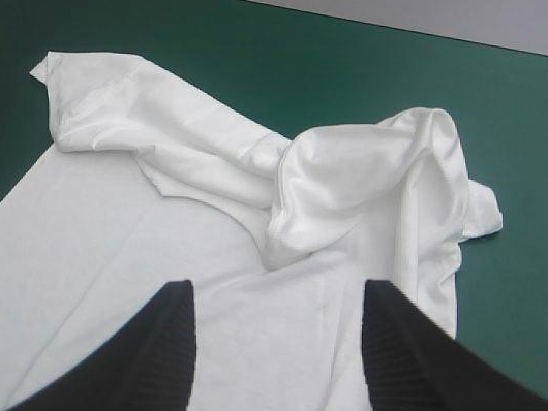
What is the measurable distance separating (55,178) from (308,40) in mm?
340

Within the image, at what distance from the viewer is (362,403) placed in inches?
15.56

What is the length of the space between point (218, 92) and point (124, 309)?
10.80 inches

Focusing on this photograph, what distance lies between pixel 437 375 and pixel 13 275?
515 millimetres

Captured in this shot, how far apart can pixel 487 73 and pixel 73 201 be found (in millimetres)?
469

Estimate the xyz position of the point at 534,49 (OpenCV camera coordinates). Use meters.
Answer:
(0.291, -0.176, 0.573)

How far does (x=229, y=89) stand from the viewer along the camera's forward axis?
23.77 inches

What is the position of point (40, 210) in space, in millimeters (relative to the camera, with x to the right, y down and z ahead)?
(-248, 5, 545)

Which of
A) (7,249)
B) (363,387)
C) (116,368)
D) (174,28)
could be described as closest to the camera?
(116,368)

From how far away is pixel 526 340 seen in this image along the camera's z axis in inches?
16.33

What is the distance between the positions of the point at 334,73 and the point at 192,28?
0.695 ft

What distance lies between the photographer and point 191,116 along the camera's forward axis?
54.9 cm

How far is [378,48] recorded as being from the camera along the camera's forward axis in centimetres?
60.5

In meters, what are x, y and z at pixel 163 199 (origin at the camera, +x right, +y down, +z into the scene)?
(-0.114, -0.006, 0.528)

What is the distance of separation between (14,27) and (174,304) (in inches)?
30.16

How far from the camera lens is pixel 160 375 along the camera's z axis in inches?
3.67

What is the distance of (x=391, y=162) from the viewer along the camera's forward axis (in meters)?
0.427

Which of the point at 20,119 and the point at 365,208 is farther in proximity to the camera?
the point at 20,119

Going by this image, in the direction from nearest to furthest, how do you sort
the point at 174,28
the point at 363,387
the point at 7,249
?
the point at 363,387
the point at 7,249
the point at 174,28

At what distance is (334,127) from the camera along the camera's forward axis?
47.8 centimetres

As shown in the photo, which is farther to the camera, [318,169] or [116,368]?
[318,169]

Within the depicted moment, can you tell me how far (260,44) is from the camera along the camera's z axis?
0.637 meters

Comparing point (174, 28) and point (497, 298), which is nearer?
point (497, 298)
